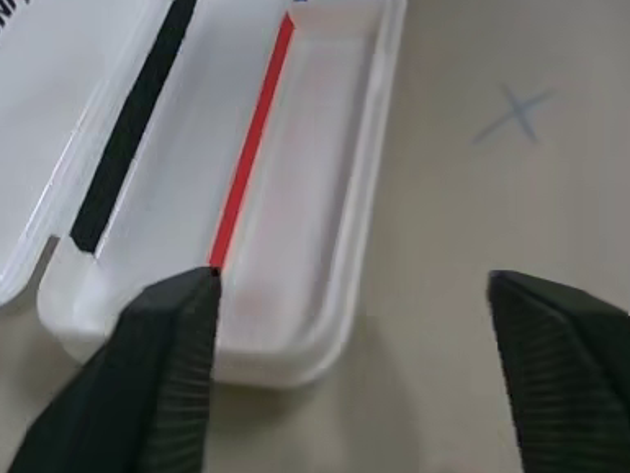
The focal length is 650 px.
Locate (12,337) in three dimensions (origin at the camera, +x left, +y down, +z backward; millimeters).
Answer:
(101, 34, -215)

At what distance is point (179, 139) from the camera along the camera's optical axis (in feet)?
0.752

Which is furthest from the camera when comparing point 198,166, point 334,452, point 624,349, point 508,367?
point 198,166

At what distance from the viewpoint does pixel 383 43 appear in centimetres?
22.7

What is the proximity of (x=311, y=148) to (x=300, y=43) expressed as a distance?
0.162 ft

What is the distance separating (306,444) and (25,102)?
134 mm

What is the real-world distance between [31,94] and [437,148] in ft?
0.426

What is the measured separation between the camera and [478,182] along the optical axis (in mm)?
199

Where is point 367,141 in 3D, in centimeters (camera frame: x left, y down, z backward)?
(-1.7, -3.0, -20.6)

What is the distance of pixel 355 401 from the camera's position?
17.4cm

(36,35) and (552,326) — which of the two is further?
(36,35)

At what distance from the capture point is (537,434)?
0.274 ft

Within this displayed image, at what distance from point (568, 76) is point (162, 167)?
0.461ft

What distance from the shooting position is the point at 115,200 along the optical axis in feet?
0.719

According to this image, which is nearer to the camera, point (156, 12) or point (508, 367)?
point (508, 367)

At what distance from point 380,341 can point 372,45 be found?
115mm

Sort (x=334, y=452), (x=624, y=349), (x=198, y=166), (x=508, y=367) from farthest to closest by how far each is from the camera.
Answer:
(x=198, y=166), (x=334, y=452), (x=508, y=367), (x=624, y=349)

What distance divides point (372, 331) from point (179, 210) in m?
0.077

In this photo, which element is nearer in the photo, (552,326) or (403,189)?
(552,326)

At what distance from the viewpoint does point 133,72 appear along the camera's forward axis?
9.08 inches

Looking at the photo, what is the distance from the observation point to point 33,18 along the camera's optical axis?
202mm

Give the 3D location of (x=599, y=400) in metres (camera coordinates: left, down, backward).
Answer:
(-0.030, 0.017, -0.067)

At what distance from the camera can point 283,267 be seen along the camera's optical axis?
0.195 metres
